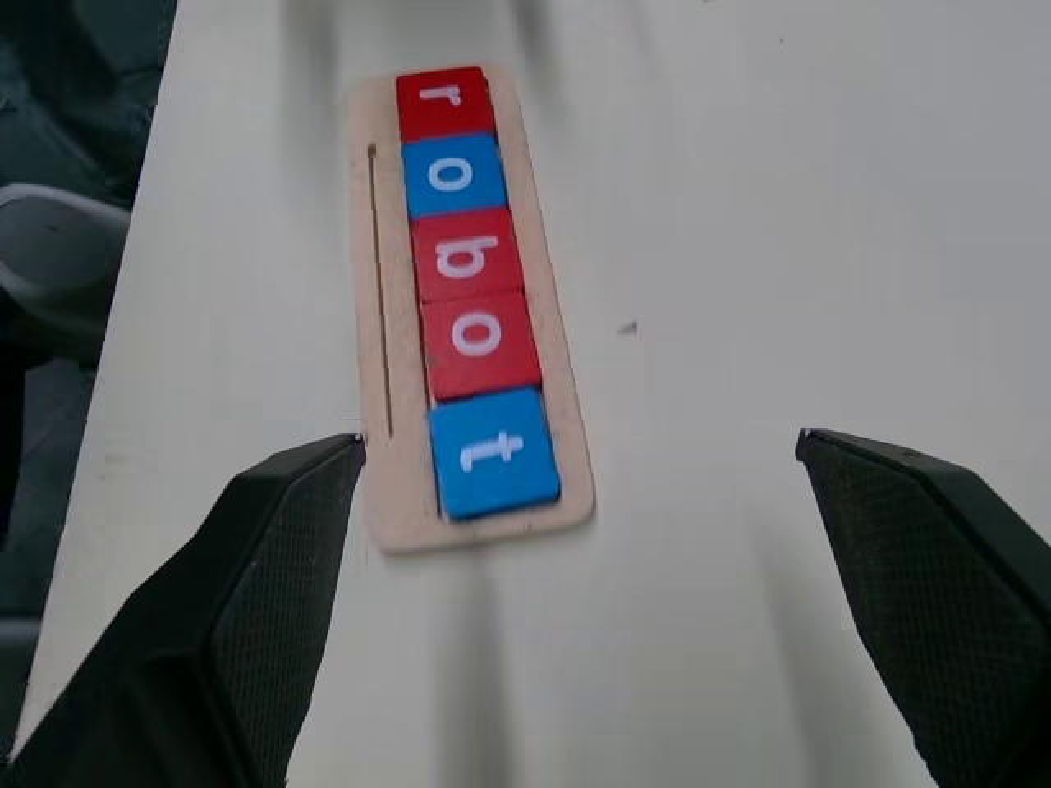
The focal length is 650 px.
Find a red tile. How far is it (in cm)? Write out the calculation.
Position in the image: (480, 348)
Opposite edges: (424, 354), (530, 336)
Apparent span = √((530 - 424)² + (354 - 336)²) = 108 px
Physical span ≈ 3.1 cm
Distance = focal length × physical span / apparent span = 650 × 3.1 / 108 = 18.7 cm
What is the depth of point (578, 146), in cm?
23.1
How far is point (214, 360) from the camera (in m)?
0.205
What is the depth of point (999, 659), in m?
0.062
